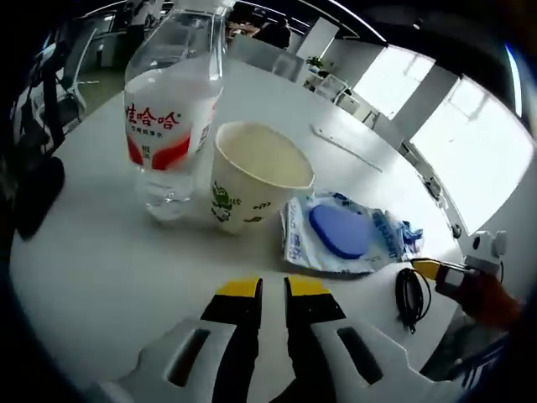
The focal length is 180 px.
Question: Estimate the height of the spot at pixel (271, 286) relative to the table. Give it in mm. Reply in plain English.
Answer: It's 0 mm up.

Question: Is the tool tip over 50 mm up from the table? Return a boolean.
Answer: false

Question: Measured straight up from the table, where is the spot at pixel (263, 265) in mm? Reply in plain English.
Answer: It's 0 mm up.

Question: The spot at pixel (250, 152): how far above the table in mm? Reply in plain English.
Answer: Its height is 64 mm.

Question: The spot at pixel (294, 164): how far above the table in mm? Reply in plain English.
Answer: It's 73 mm up.

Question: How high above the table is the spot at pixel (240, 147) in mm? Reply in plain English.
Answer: It's 65 mm up.

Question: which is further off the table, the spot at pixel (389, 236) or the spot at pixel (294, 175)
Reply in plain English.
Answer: The spot at pixel (294, 175) is higher.

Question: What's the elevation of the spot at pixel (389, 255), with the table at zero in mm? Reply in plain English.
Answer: It's 18 mm up.

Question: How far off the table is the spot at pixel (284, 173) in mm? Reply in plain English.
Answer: Its height is 64 mm.

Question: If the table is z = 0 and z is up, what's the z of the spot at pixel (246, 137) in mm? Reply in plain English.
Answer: It's 73 mm up.

